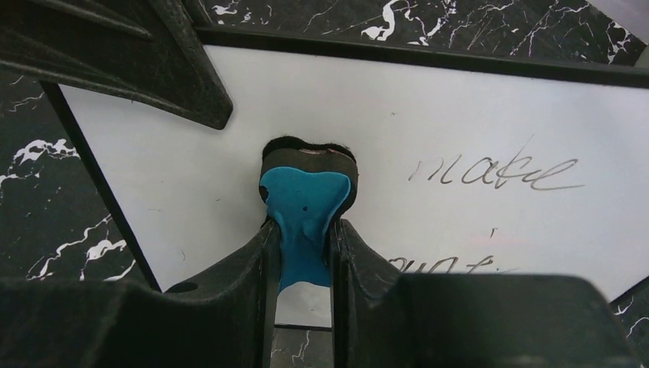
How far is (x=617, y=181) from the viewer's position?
0.474 ft

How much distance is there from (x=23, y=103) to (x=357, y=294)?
0.36m

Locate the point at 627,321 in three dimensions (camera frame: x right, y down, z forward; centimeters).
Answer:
(26.7, 11.8, 29.1)

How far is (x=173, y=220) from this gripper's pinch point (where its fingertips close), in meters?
0.07

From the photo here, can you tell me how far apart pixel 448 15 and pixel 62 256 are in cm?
42.2

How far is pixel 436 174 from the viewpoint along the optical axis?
0.14m

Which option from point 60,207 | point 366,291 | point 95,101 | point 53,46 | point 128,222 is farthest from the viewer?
point 60,207

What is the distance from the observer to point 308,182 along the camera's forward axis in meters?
0.12

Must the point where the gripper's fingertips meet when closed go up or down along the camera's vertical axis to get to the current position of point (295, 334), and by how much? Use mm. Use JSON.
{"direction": "down", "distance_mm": 102}

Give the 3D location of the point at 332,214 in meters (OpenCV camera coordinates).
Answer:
(0.003, 0.010, 0.126)

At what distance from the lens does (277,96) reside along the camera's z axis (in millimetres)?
117

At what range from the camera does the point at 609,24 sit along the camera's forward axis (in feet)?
1.18

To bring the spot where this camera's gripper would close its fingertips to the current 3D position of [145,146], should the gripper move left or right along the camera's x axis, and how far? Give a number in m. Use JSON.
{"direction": "left", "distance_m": 0.064}

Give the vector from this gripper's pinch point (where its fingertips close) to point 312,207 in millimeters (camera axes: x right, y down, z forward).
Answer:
(4, -10, -23)

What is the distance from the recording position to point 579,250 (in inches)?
6.91

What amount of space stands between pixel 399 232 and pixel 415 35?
0.820ft

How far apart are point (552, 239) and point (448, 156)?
3.37 inches

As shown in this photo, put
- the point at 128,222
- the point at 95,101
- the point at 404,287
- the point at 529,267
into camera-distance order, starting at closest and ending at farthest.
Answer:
the point at 404,287 → the point at 95,101 → the point at 128,222 → the point at 529,267

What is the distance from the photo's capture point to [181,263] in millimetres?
184

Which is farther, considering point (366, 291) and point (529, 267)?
point (529, 267)

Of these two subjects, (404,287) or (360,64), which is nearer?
(404,287)

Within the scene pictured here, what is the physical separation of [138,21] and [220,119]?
3.7 centimetres

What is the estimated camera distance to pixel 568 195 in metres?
0.15

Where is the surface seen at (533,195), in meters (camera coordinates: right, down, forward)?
(0.096, 0.004, 0.151)

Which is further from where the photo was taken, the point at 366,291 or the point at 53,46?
the point at 53,46

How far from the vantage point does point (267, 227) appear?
0.423ft

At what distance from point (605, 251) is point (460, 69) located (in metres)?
0.14
